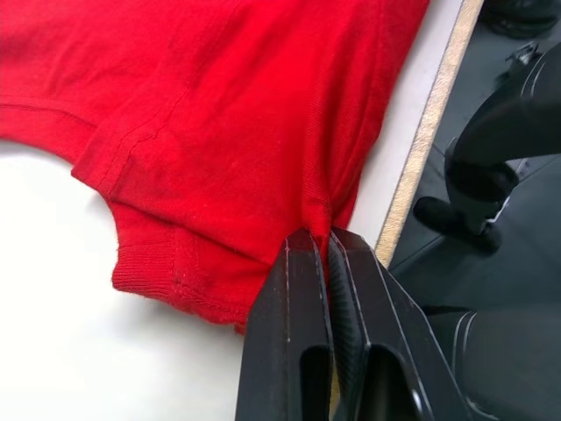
**Question:** Work out how far the point at (478, 248) is from the camera's viewpoint. [centimetres] Roughly is fine. Tell me briefly.
**Answer:** Around 75 cm.

**Question:** Work out how far the point at (340, 64) is from the camera's viewpoint. [centimetres] Roughly is fine. Tell me briefly.
**Answer:** Around 11 cm.

**Question:** Work out how far the point at (65, 205) is from the camera's viewpoint. [centimetres] Roughly is fine. Tell me briefly.
**Answer:** Around 14 cm.

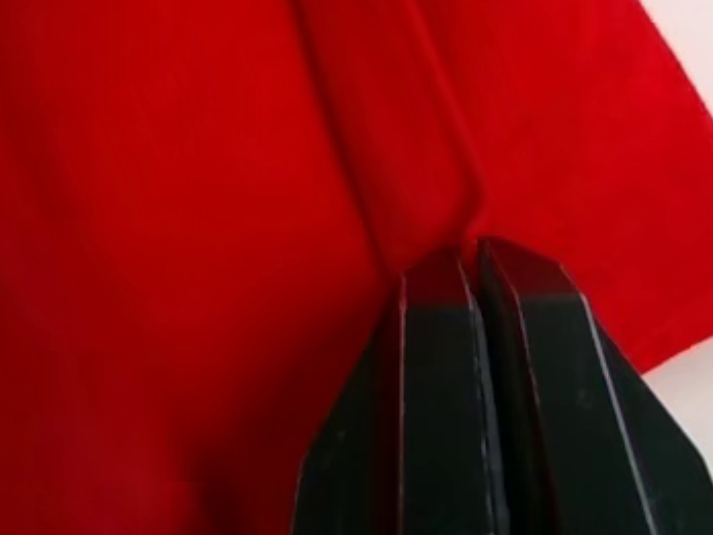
**Question:** Work out how far the point at (273, 283) is from the camera's viewpoint. [centimetres] Roughly is fine. Tell me briefly.
**Answer:** Around 10 cm.

**Question:** Work out how far the point at (343, 486) is from the camera's viewpoint. [centimetres] Roughly is fine. Tell me briefly.
**Answer:** Around 6 cm.

**Question:** Work out how far the point at (347, 23) is from the camera's viewpoint. [centimetres] Roughly is fine. Tell me briefly.
**Answer:** Around 11 cm.

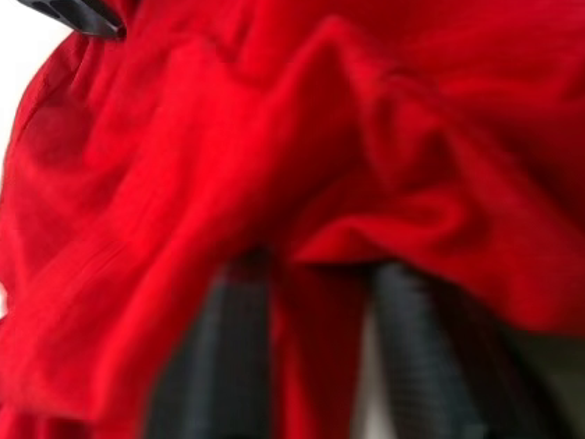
**Question:** Work out how far the point at (485, 63) is from the camera's viewpoint. [centimetres] Roughly is fine. Tell me briefly.
**Answer:** Around 8 cm.

**Question:** Work out how far the point at (56, 343) is from the camera's viewpoint. [centimetres] Roughly is fine. Tell me briefly.
**Answer:** Around 12 cm.

**Question:** Work out how far the point at (238, 187) is from the camera's viewpoint. [centimetres] Roughly is fine. Tell me briefly.
**Answer:** Around 9 cm.

